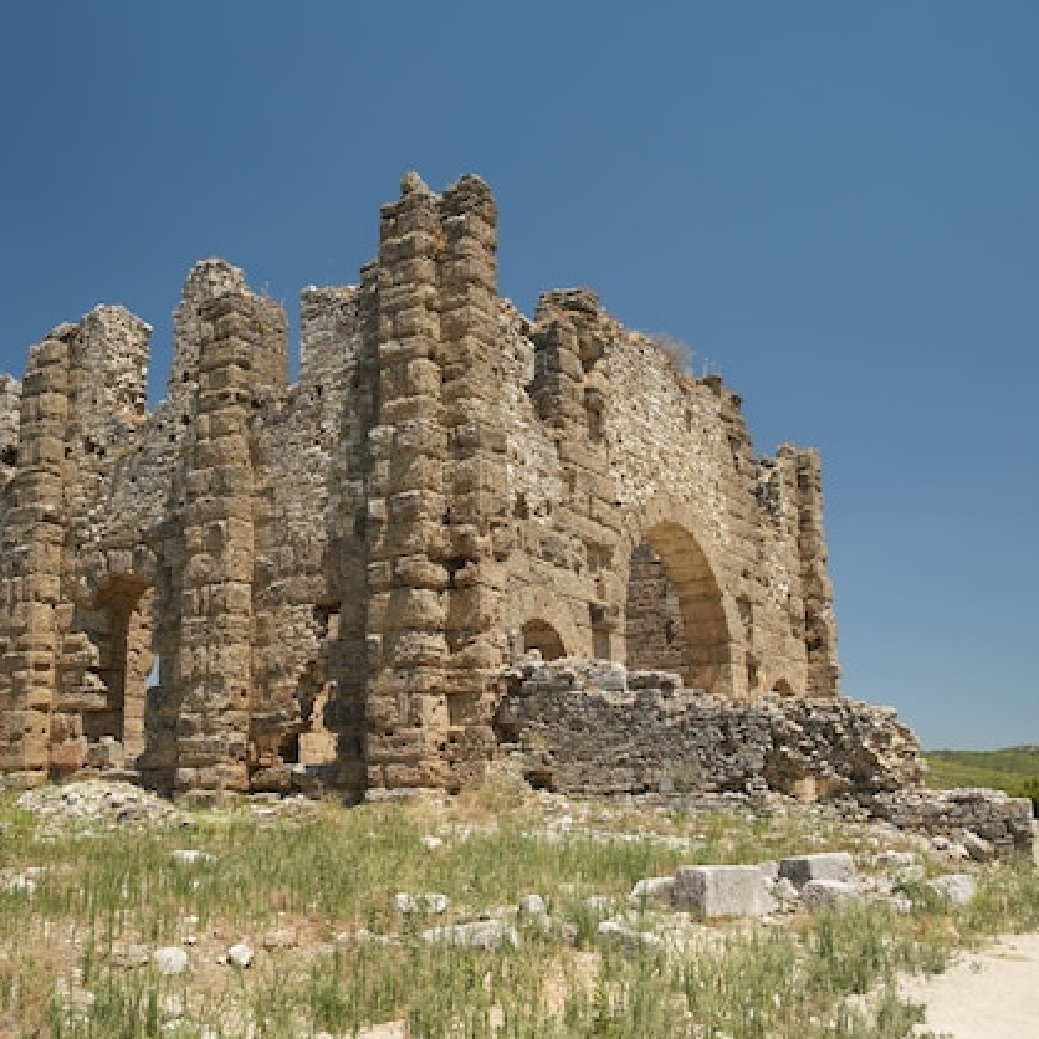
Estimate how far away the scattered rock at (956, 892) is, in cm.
831.2
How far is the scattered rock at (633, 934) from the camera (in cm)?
618.6
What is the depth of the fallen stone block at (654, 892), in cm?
755.5
